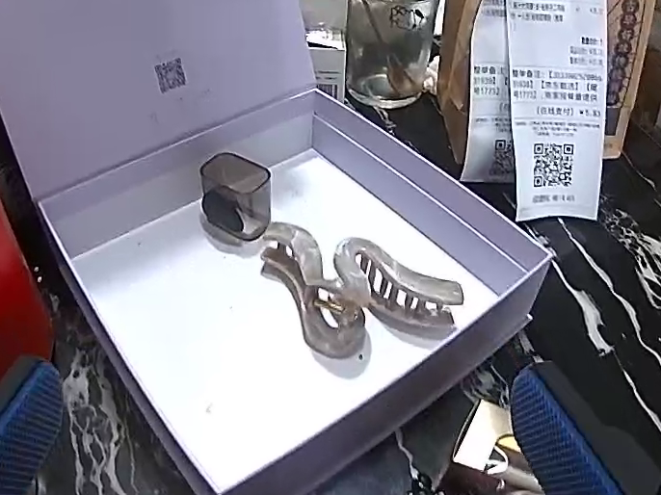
- Would the horizontal pixel coordinate of the centre be smaller than that of the lilac box at (x=130, y=221)?
- no
- Suppose a robot must pull the lilac box at (x=130, y=221), not push it, so it lines up with the image centre. Which side of the lilac box at (x=130, y=221) should the gripper hold, left or right?
- right
